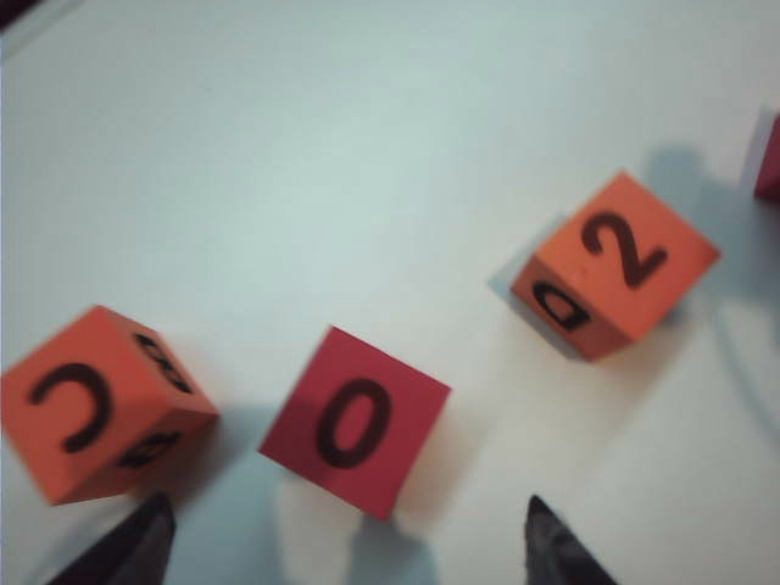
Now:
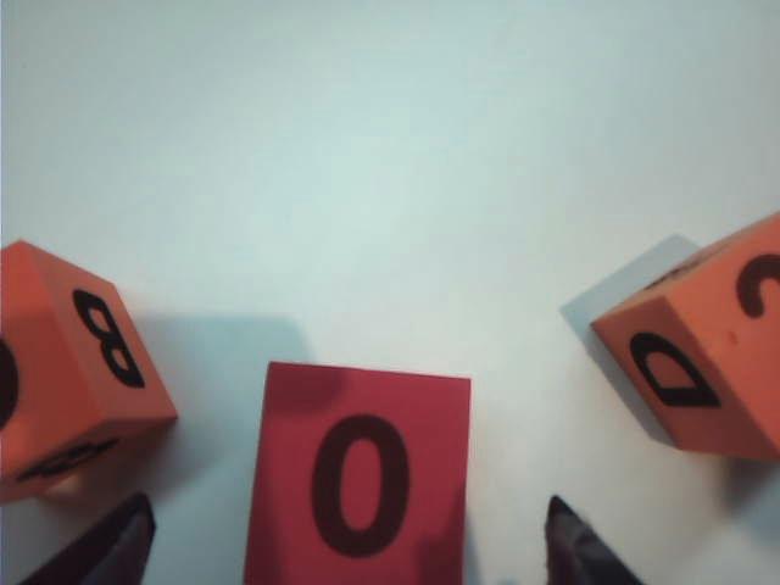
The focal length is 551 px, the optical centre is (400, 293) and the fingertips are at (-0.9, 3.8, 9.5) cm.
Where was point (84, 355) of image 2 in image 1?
[152, 370]
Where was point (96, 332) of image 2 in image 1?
[154, 358]
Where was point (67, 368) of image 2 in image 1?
[143, 379]
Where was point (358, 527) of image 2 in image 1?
[345, 448]
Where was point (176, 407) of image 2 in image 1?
[216, 409]
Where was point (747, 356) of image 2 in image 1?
[595, 280]
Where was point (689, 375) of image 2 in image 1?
[568, 304]
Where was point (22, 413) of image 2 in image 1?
[116, 413]
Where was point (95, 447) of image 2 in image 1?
[166, 440]
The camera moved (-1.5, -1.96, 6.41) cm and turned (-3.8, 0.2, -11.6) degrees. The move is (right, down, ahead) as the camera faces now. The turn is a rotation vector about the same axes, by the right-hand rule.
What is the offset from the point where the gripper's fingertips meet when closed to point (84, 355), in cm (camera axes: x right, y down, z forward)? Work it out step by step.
In image 1: (152, 370)
Lens distortion: small
Without the rotation = (152, 370) rotated by (3.8, -0.2, 11.6) degrees = (144, 282)
Disparity in y = 282 - 355 = -73 px
Pixels from centre = 282 - 293 = -11 px
Depth = (focal length × move down - pixels from centre × move ahead) / disparity = (551 × (-1.96) - (-11) × 6.41) / (-73) = (-1079.96 - (-70.51)) / (-73) = -1009.45 / (-73) = 13.8 cm
Right of the camera = (x - centre x) × depth / focal length = (84 - 400) × 13.8 / 551 = -7.9 cm
Down from the camera = (y - centre y) × depth / focal length = (355 - 293) × 13.8 / 551 = 1.6 cm
Offset = (right, down, depth) - fingertips = (-7.9, 1.6, 13.8) - (-0.9, 3.8, 9.5) = (-7.0, -2.2, 4.3) cm
Between the fingers? no
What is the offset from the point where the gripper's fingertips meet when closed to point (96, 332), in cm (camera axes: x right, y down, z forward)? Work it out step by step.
In image 1: (154, 358)
Lens distortion: small
Without the rotation = (154, 358) rotated by (3.8, -0.2, 11.6) degrees = (148, 271)
Disparity in y = 271 - 332 = -61 px
Pixels from centre = 271 - 293 = -22 px
Depth = (focal length × move down - pixels from centre × move ahead) / disparity = (551 × (-1.96) - (-22) × 6.41) / (-61) = (-1079.96 - (-141.02)) / (-61) = -938.94 / (-61) = 15.4 cm
Right of the camera = (x - centre x) × depth / focal length = (96 - 400) × 15.4 / 551 = -8.5 cm
Down from the camera = (y - centre y) × depth / focal length = (332 - 293) × 15.4 / 551 = 1.1 cm
Offset = (right, down, depth) - fingertips = (-8.5, 1.1, 15.4) - (-0.9, 3.8, 9.5) = (-7.6, -2.7, 5.9) cm
Between the fingers? no
